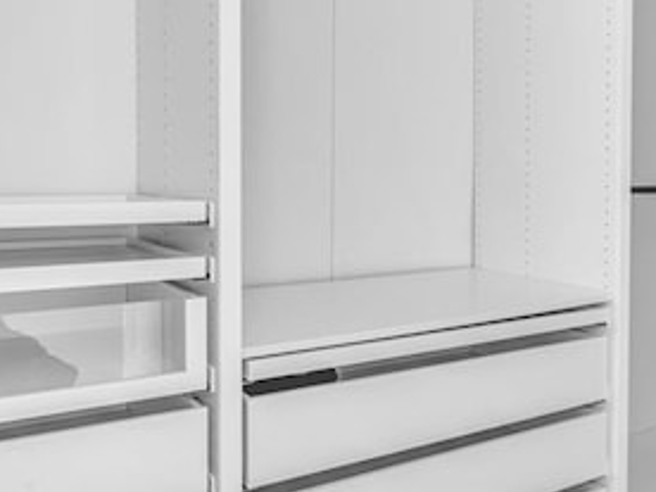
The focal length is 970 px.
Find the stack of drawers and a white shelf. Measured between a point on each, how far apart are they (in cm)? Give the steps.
Stack of drawers: at (417, 483), depth ≈ 196.4 cm
White shelf: at (395, 307), depth ≈ 211.2 cm
Gap in the image plane ≈ 34.4 cm
Depth gap = 211.2 - 196.4 = 14.8 cm
Straight-line distance = √(gap in the image plane² + depth gap²) = √(34.4² + 14.8²) = 37.4 cm
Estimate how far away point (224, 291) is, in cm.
172.8
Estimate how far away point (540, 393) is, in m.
2.171
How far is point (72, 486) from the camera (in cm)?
160.4
